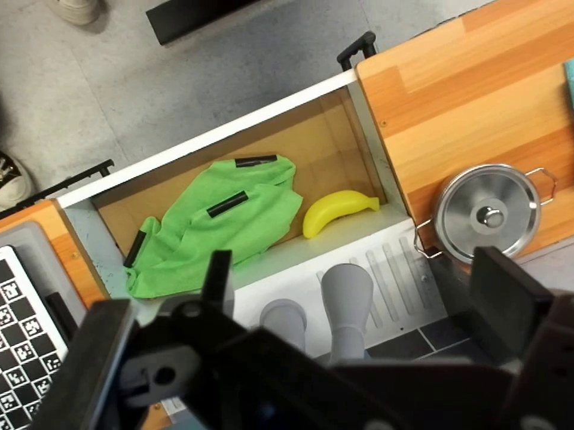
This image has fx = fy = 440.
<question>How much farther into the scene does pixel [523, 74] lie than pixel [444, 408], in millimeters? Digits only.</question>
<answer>326</answer>
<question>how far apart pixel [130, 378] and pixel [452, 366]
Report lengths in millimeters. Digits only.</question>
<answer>75</answer>
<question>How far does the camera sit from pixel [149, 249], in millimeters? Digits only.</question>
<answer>533</answer>
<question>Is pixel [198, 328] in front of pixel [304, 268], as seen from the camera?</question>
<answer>Yes.</answer>
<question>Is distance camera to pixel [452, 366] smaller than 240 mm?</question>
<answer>Yes.</answer>
